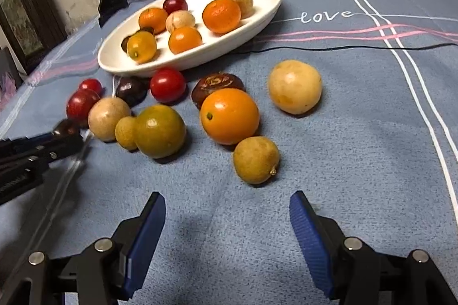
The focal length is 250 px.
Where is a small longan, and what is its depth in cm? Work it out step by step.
Location: (257, 159)
Endpoints: (247, 137), (265, 182)
Span in pixels = sqrt((265 - 247)^2 + (182 - 137)^2) = 48 px
Actual span ≈ 2.8 cm
Distance from the camera = focal length * actual span / span in pixels = 250 * 2.8 / 48 = 14.6 cm
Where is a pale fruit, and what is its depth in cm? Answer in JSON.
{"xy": [295, 87], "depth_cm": 15.5}
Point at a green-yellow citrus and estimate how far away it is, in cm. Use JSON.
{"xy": [159, 131], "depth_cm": 15.7}
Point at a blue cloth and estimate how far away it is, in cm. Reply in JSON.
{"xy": [352, 193], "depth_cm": 12.2}
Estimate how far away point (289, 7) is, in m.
0.287
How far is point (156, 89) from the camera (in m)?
0.209
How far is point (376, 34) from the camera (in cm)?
20.1
